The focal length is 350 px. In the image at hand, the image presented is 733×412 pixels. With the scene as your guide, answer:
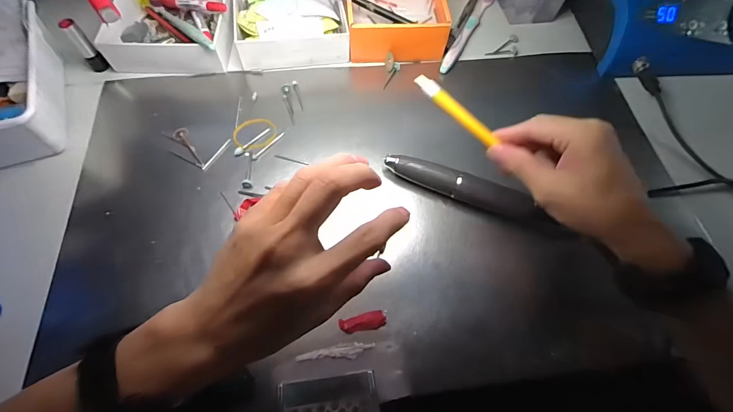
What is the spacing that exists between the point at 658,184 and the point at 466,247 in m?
0.24

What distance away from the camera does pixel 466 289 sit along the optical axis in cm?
31.6

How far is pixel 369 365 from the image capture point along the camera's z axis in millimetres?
283

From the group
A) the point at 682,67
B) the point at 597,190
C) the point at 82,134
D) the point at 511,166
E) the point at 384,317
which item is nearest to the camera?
the point at 597,190

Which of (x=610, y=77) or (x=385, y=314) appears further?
(x=610, y=77)

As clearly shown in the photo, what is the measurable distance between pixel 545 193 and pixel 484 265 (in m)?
0.10

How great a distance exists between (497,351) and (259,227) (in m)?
0.23

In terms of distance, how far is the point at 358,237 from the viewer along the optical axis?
0.19 meters

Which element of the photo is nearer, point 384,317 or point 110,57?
point 384,317

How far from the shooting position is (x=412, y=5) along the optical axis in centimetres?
45.2

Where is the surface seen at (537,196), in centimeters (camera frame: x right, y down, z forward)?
(12.6, -0.7, 25.7)

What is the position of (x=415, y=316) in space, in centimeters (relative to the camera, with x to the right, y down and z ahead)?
(4.3, 9.7, 30.6)

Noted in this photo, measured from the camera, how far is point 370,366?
0.927ft

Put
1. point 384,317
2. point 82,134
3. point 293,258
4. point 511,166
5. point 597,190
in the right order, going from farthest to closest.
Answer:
point 82,134 > point 384,317 > point 511,166 > point 597,190 > point 293,258

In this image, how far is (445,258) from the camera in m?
0.33

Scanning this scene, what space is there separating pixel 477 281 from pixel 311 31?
1.098 ft

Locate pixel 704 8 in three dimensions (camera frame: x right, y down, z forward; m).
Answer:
(0.395, -0.230, 0.409)

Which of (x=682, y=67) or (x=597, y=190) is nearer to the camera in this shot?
(x=597, y=190)

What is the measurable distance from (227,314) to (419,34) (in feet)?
1.22

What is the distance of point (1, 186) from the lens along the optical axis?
35.8 centimetres

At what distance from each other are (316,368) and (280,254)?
149 millimetres

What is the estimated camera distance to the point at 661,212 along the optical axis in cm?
38.0

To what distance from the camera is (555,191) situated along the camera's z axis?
9.76 inches
